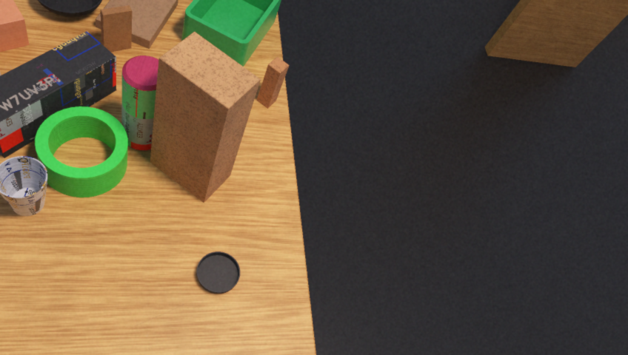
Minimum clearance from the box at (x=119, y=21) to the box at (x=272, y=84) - 199 millimetres
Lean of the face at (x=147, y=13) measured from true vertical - 90°
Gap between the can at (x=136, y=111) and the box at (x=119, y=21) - 124 millimetres
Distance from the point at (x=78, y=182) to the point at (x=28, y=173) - 57 millimetres
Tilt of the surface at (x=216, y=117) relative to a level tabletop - 90°
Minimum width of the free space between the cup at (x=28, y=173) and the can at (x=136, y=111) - 113 millimetres
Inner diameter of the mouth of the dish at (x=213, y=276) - 50 millimetres
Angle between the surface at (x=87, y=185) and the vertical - 0°
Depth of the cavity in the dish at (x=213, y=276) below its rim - 8 millimetres
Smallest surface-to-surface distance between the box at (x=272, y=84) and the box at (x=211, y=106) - 132 millimetres
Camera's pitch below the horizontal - 55°
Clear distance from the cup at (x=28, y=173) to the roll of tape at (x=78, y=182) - 7 millimetres
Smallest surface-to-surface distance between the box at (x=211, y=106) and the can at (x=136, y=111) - 9 millimetres
